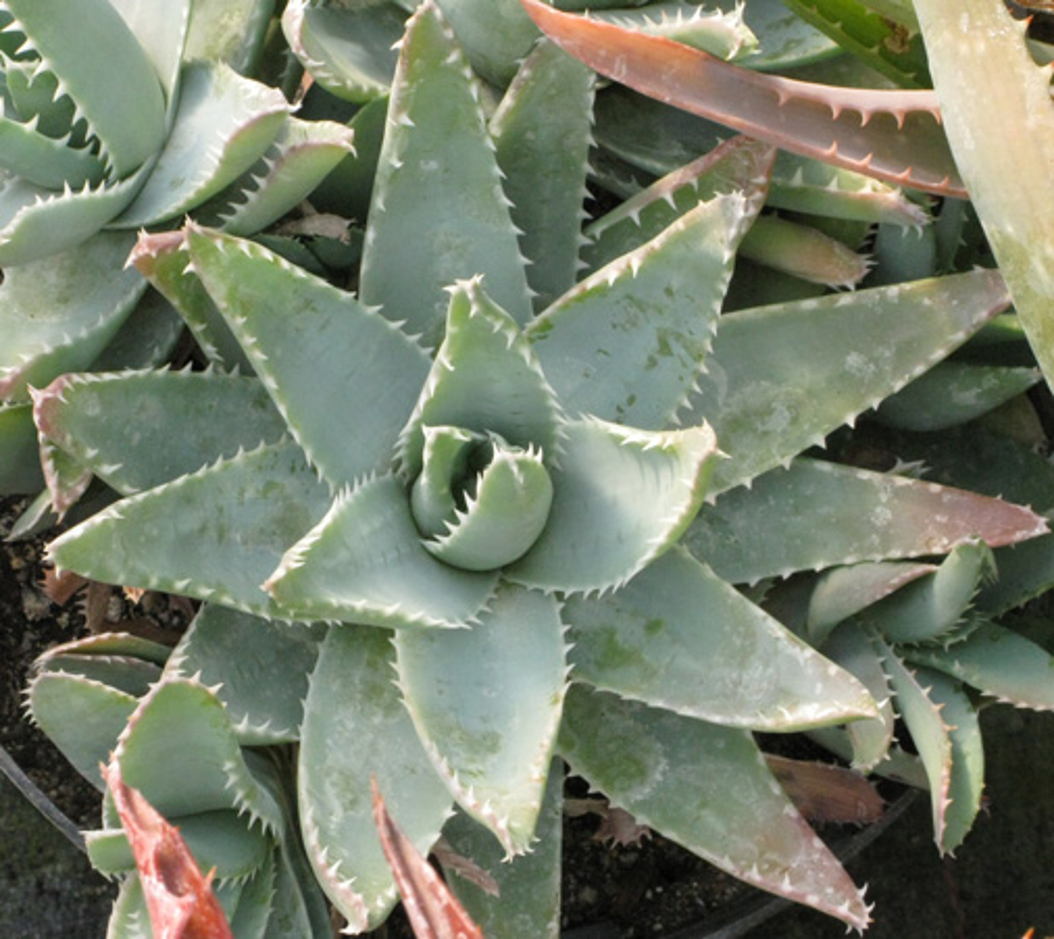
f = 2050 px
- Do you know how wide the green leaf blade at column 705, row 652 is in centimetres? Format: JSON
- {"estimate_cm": 3.4}
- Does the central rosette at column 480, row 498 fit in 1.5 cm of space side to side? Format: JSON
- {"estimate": false}
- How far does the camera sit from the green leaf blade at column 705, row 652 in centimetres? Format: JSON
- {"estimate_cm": 52.0}
